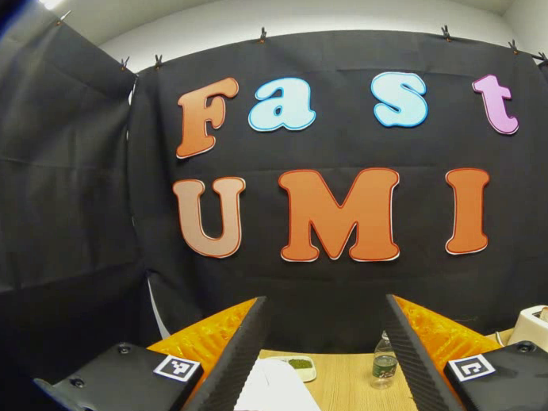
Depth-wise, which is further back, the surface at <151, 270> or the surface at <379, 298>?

The surface at <151, 270>

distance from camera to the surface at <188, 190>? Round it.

Roughly 0.97 m

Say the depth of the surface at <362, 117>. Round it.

Roughly 0.72 m

